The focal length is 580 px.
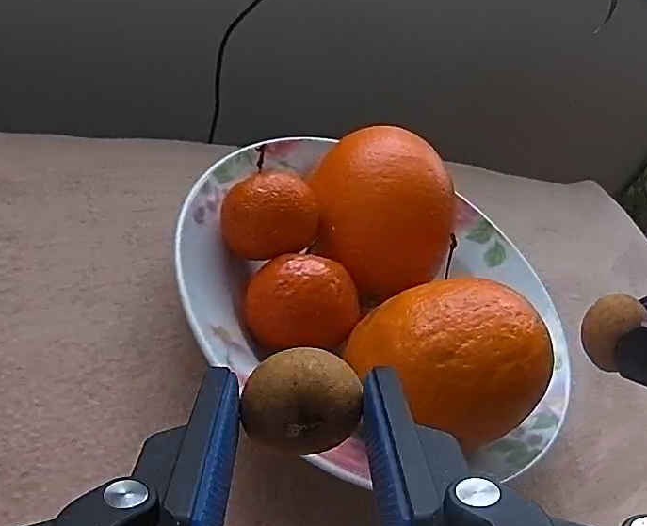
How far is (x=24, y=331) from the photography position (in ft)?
0.606

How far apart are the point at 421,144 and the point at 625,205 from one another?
74.6 centimetres

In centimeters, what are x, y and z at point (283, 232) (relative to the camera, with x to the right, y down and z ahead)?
(-1.5, -1.1, 21.2)

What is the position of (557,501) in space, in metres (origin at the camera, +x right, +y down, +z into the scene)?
(0.105, 0.107, 0.228)

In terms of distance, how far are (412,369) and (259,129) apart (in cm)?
34.9

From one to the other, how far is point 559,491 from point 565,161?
56.2 centimetres

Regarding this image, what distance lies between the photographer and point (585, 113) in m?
0.638

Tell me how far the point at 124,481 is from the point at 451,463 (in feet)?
0.175

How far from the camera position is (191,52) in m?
0.395

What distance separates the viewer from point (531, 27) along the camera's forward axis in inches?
19.80

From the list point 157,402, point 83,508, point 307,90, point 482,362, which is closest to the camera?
point 83,508

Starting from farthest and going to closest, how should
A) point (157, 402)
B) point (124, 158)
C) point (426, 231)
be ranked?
point (124, 158) > point (426, 231) > point (157, 402)

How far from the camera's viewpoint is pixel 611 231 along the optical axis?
433 millimetres

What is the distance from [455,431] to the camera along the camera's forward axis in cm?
17.0

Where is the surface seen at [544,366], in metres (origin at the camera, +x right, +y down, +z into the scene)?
(0.072, 0.034, 0.176)

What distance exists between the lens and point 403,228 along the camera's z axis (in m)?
0.223

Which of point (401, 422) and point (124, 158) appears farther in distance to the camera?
point (124, 158)

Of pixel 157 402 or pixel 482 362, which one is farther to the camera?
pixel 157 402

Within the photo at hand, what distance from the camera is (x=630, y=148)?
2.416 feet

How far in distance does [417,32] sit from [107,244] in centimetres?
34.5

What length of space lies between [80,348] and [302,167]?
13.3cm

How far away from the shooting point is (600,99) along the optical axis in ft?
2.054

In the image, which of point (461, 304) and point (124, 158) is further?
point (124, 158)
